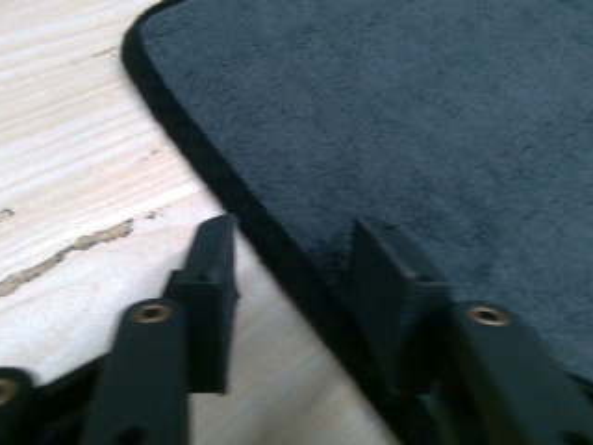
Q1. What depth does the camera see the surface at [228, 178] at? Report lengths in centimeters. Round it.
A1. Roughly 13 centimeters from the viewpoint.

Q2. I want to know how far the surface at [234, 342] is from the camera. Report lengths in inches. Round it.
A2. Roughly 4 inches.

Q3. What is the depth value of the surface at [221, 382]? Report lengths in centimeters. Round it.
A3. 7 centimeters or so.

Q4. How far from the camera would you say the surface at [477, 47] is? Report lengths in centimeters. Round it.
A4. It's 18 centimeters away.

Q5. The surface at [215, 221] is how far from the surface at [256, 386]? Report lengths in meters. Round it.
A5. approx 0.04 meters

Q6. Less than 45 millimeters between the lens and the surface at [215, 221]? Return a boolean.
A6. false

